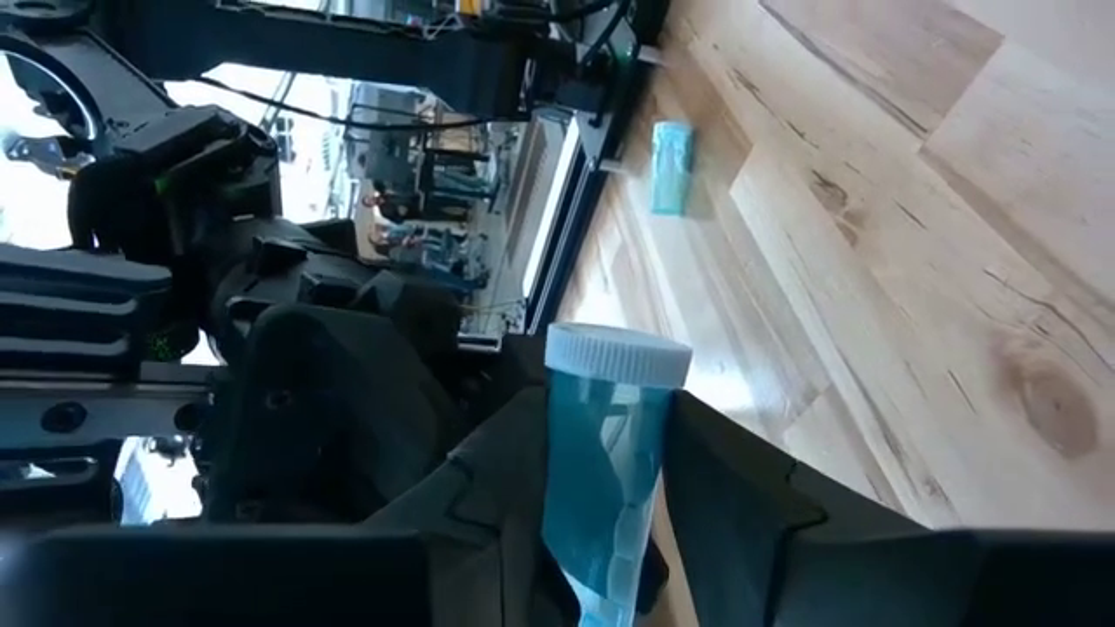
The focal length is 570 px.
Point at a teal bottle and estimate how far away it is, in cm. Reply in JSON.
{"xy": [610, 455], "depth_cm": 9.8}
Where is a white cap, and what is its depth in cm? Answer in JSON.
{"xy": [619, 356], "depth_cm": 9.4}
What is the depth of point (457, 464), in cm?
7.3
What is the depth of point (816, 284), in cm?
26.0
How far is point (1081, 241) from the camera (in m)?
0.157
